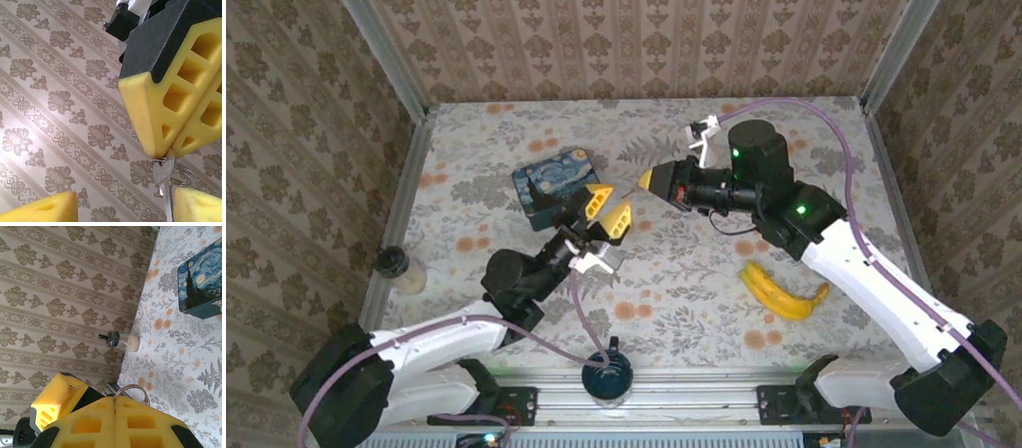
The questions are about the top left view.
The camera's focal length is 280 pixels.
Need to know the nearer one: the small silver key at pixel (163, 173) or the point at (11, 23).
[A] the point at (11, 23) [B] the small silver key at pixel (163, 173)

[B]

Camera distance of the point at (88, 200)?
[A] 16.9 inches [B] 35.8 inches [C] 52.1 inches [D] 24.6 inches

[D]

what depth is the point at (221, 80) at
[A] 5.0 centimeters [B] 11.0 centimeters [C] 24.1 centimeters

[B]

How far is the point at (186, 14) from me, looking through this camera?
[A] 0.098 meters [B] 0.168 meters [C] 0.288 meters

[A]

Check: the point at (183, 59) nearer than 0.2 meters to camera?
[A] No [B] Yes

[B]

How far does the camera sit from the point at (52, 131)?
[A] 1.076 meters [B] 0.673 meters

[B]

